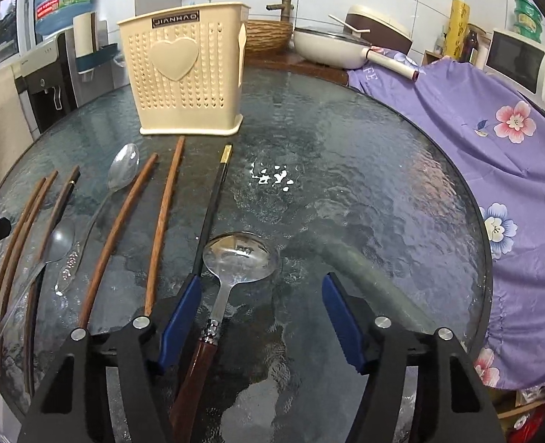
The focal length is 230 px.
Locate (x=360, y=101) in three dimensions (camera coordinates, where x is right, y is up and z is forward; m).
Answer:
(0.188, 0.248, 0.415)

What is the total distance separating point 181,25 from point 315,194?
21.5cm

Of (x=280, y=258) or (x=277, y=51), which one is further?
(x=277, y=51)

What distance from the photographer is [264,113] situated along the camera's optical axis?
1.027 ft

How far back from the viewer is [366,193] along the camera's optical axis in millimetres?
213

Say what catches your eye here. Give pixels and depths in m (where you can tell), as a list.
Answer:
- purple flowered cloth [487, 123]
- wooden-handled ladle [240, 257]: 0.139 m
- white pan [332, 48]: 0.565 m

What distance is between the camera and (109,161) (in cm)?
21.6

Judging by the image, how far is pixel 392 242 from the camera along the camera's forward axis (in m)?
0.175

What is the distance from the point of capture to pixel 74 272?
0.124 meters

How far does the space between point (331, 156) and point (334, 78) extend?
1.840 feet

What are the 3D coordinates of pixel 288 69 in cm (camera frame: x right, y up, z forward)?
(5.6, 48.9, 63.3)

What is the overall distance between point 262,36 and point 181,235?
769mm

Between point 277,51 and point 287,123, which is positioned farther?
point 277,51

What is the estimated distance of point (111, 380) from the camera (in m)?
0.086

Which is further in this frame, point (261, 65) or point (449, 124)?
point (261, 65)

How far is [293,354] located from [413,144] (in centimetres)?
35.3

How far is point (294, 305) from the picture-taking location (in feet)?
0.444

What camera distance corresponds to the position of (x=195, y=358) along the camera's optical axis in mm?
95
